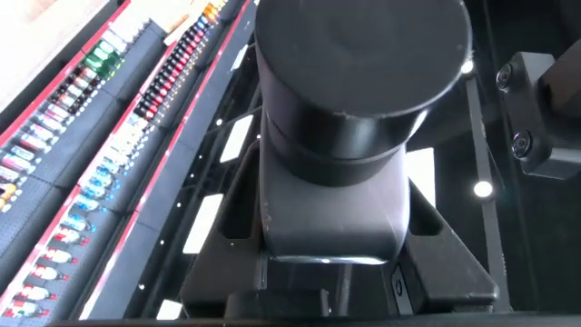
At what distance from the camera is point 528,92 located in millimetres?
215

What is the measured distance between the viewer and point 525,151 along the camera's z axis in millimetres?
204

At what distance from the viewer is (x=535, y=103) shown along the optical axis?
204mm

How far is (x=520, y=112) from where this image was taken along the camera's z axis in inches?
8.70

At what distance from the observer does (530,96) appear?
0.694ft

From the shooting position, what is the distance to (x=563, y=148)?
0.184 metres

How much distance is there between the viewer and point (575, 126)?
19.3 cm

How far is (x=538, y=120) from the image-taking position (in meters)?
0.198

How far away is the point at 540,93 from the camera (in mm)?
207

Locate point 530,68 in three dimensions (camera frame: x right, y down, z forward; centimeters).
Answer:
(18.3, -7.1, 22.1)
